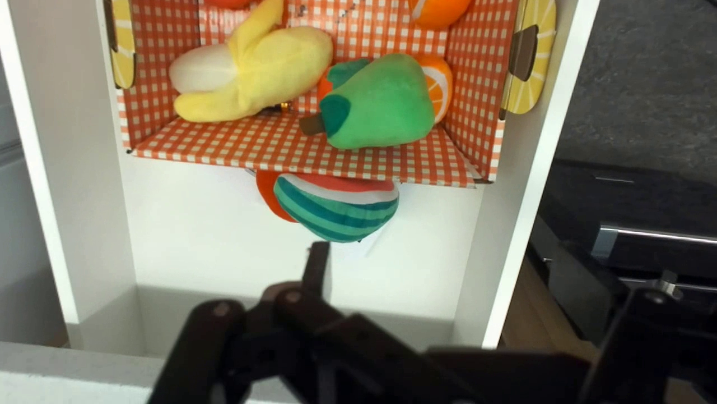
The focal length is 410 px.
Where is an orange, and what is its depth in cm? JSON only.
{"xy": [437, 69], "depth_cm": 31.5}
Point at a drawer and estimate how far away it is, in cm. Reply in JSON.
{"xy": [165, 239], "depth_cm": 45.4}
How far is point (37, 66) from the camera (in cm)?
30.6
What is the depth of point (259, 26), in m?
0.309
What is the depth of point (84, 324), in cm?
39.3
